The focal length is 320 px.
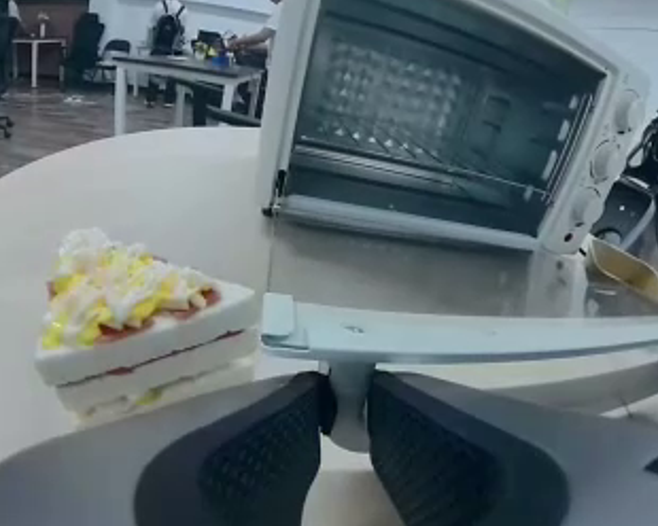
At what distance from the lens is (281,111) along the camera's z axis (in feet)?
0.794

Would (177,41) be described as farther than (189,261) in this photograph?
Yes

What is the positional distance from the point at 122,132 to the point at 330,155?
6.656 feet

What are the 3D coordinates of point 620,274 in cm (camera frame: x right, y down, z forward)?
(43.4, 3.0, 38.2)

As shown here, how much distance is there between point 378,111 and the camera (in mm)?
482

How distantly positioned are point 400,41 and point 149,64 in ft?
5.865

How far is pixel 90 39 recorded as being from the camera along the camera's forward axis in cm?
317.2

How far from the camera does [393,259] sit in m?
0.307

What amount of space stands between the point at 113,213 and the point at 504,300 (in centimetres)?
38.1

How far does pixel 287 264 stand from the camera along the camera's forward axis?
26.8 centimetres

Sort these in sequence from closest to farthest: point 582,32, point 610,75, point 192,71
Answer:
point 582,32 < point 610,75 < point 192,71

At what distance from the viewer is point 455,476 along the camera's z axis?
0.073 m

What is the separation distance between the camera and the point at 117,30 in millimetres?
3335

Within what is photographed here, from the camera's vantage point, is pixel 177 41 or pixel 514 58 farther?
pixel 177 41

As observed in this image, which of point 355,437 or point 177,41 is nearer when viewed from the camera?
point 355,437

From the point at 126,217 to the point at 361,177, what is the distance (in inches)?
9.95

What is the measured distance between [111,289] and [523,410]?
0.138 m

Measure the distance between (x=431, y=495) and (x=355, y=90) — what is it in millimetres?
507

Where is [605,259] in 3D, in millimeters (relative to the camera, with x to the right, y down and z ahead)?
(413, 7, 392)

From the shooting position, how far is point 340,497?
13.3 centimetres

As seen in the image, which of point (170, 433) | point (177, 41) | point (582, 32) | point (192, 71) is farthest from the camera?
point (177, 41)

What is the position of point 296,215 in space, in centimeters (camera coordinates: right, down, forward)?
(-3.2, -4.5, 30.3)

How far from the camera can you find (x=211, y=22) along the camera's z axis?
346.9 cm
